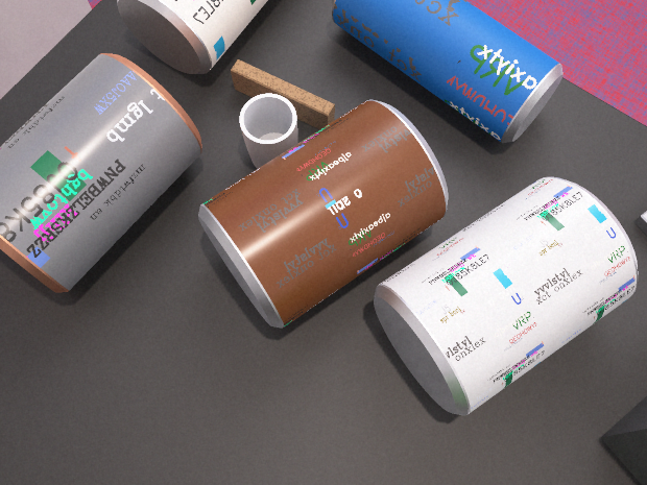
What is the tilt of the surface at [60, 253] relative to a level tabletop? 62°
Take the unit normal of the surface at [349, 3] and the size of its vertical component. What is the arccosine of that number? 59°
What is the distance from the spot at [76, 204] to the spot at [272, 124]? 4.9 inches
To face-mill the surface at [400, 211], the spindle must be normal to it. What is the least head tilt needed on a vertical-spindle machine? 51°
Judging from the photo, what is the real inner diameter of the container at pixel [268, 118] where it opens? 1.0 inches
